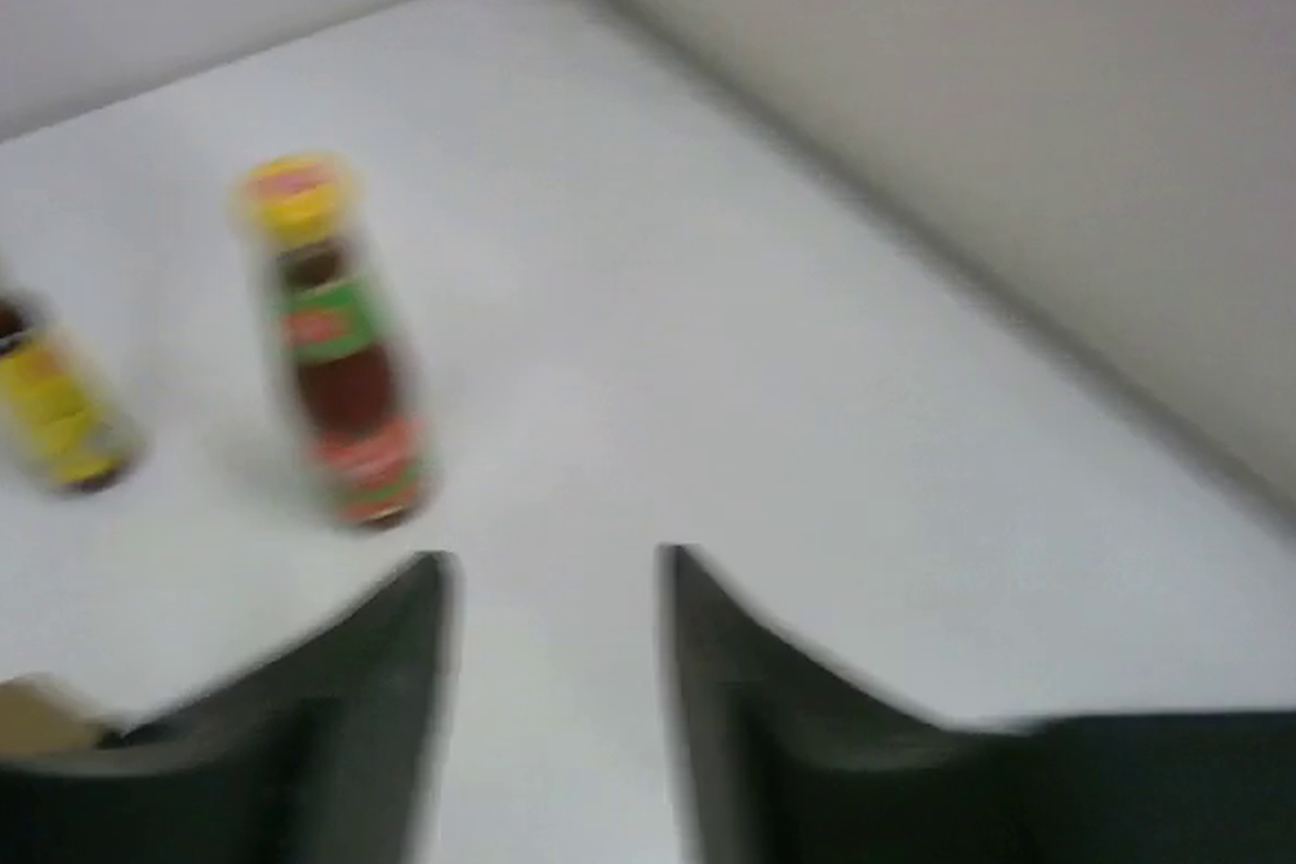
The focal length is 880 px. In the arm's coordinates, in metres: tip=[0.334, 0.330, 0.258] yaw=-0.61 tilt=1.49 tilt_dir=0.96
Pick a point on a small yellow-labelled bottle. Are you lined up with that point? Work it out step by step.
Small yellow-labelled bottle: pixel (76, 442)
Going straight down, the gripper lands at: (532, 852)
Error right in the picture ≈ -0.209 m
Error up in the picture ≈ 0.160 m
Picture right, in the arm's axes = (cos(yaw), sin(yaw)) = (cos(-0.61), sin(-0.61)) = (0.820, -0.573)
Picture up, in the arm's axes = (-sin(yaw), cos(yaw)) = (0.573, 0.820)
Move = error right · picture right + error up · picture up = -0.209 · (0.820, -0.573) + 0.160 · (0.573, 0.820) = (-0.080, 0.251) m
New position = tip + move = (0.334, 0.330) + (-0.080, 0.251) = (0.254, 0.581) m
Length of the move = √((-0.080)² + 0.251²) = 0.263 m
Lined up (within 0.02 m)? 0.263 ≥ 0.02, so no
